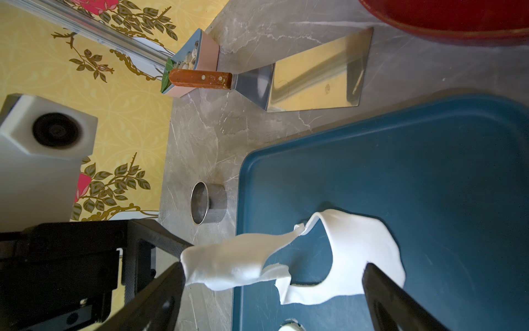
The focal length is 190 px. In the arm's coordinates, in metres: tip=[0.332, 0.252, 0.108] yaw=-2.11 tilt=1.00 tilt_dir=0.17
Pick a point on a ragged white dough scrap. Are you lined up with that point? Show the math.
Ragged white dough scrap: at (362, 243)
Where the gripper would land if it went straight down: (346, 250)
Offset right in the image ≈ 0.013 m
Offset up in the image ≈ 0.006 m
Image right, in the arm's axes = (cos(yaw), sin(yaw)) = (cos(-2.11), sin(-2.11)) = (-0.513, -0.858)
Image up, in the arm's axes = (-sin(yaw), cos(yaw)) = (0.858, -0.513)
Move = offset right × image right + offset up × image up = 0.013 × (-0.513, -0.858) + 0.006 × (0.858, -0.513) = (-0.002, -0.014) m
Goal = tip + move = (0.332, 0.252) + (-0.002, -0.014) = (0.330, 0.238) m
Length of the move = √((-0.002)² + (-0.014)²) = 0.014 m
Lined up (within 0.02 m)? 0.014 < 0.02, so yes
